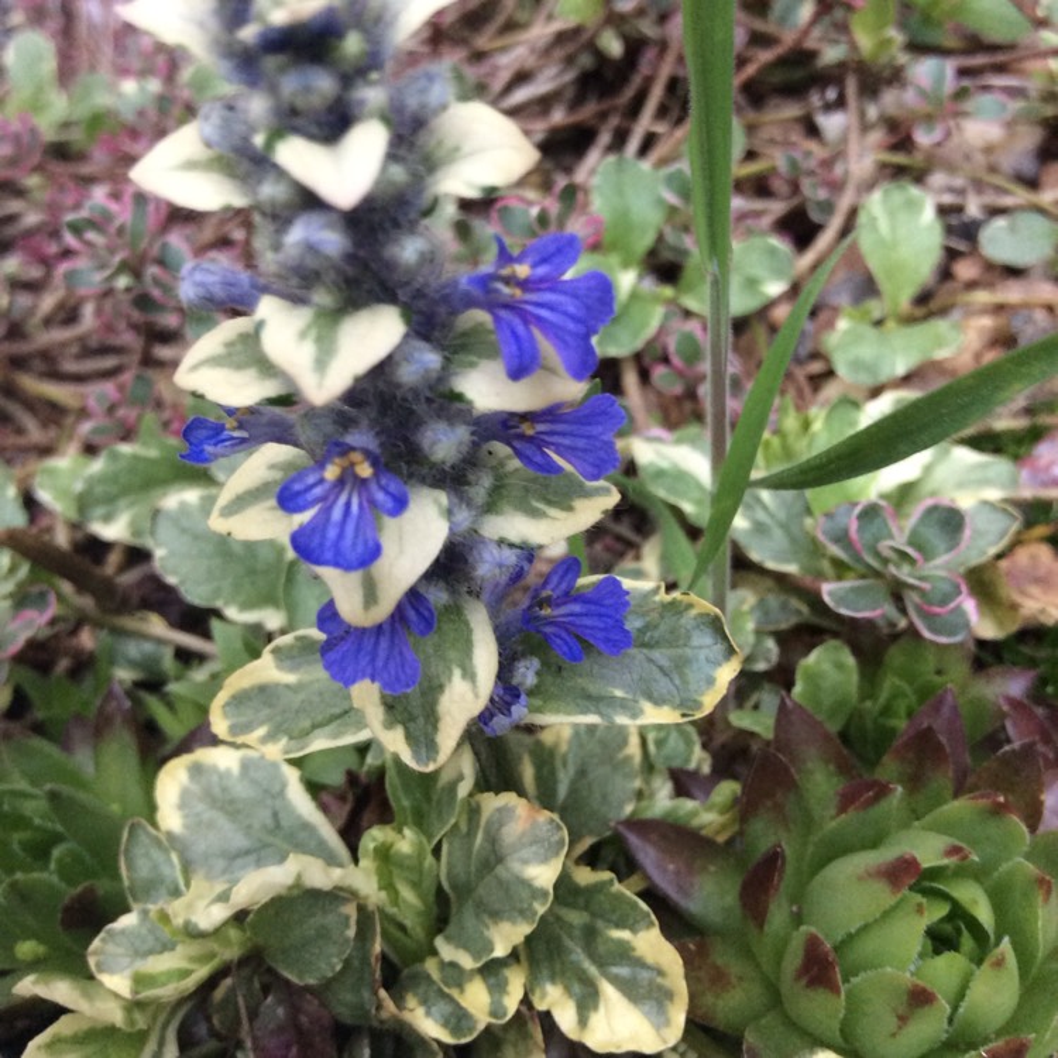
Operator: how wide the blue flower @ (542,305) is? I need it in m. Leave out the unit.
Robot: 0.014
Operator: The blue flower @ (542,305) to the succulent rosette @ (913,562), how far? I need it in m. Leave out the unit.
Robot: 0.099
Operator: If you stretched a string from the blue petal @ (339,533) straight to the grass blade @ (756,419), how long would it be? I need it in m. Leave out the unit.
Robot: 0.057
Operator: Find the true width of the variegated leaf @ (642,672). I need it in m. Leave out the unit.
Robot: 0.020
